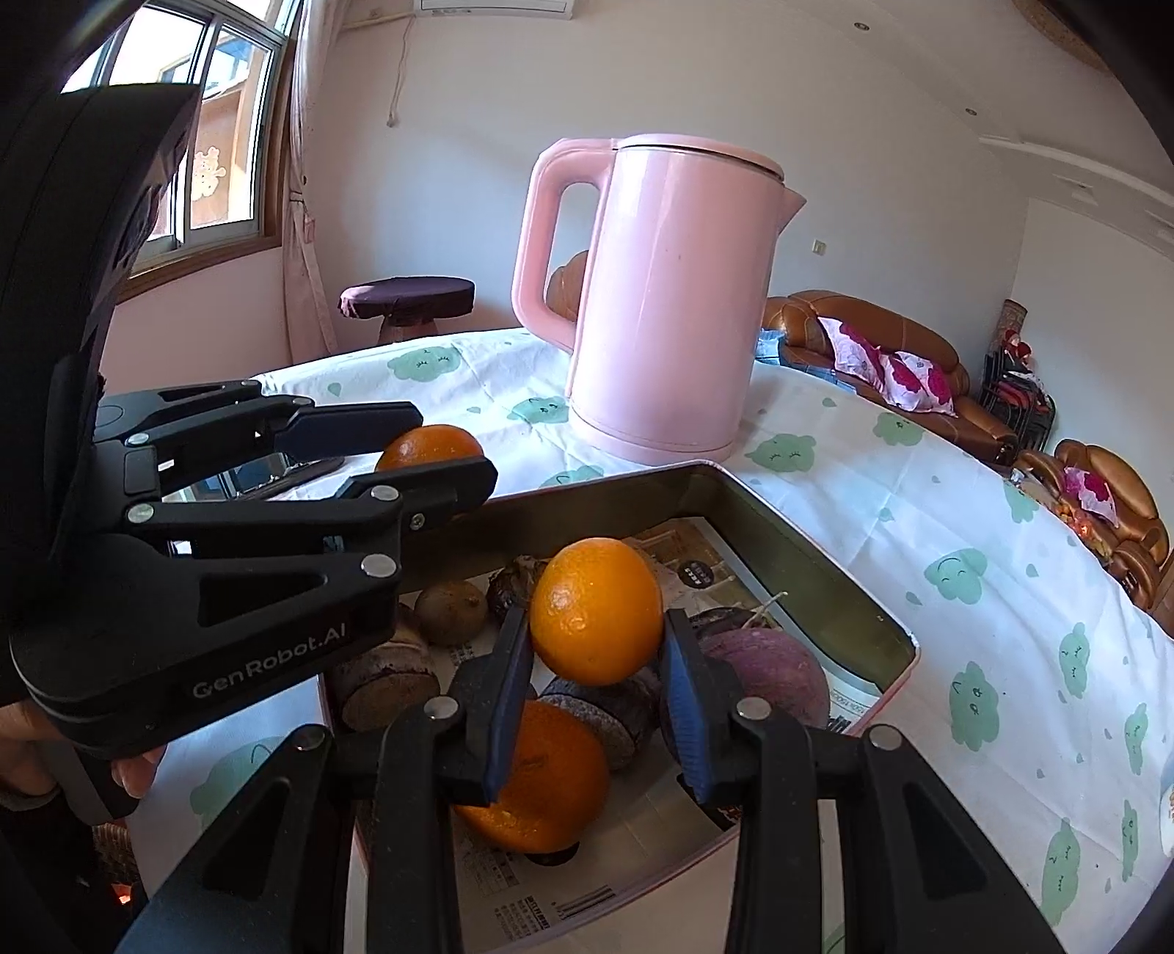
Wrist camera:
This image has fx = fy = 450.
<question>Which would need a bigger patch of clear table to be put down, the orange @ 596,610 or the tall pink kettle?</question>
<answer>The tall pink kettle</answer>
<question>After setting the jaws for the orange @ 596,610 and then reaching for the tall pink kettle, is the jaw gap too wide or too narrow?</question>
<answer>Too narrow</answer>
<question>Would an on-camera flash light the tall pink kettle more strongly than the orange @ 596,610?</question>
<answer>No</answer>
